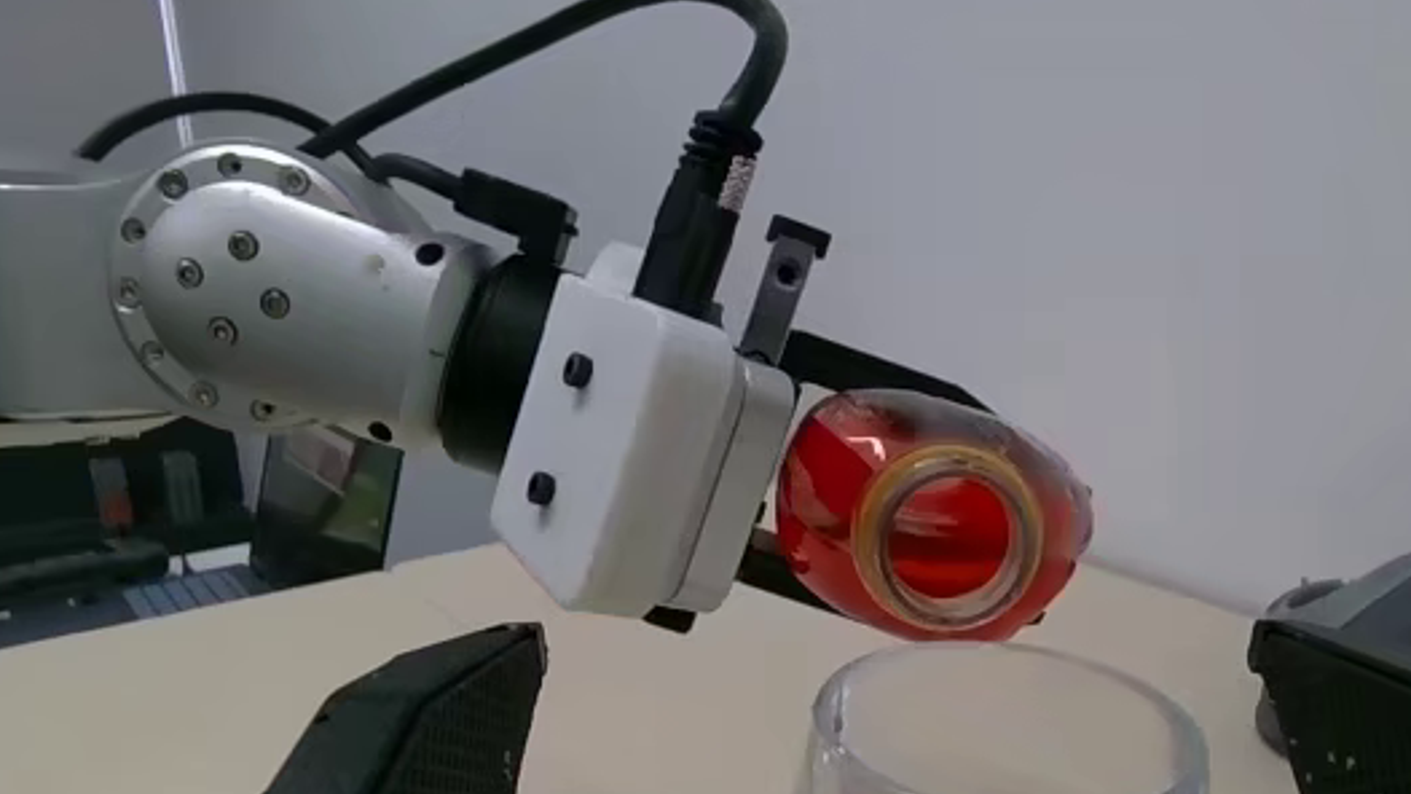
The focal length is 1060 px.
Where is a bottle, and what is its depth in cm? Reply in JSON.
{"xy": [921, 516], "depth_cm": 18.7}
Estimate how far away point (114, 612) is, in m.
0.895
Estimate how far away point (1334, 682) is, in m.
0.088
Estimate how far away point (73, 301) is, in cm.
21.3
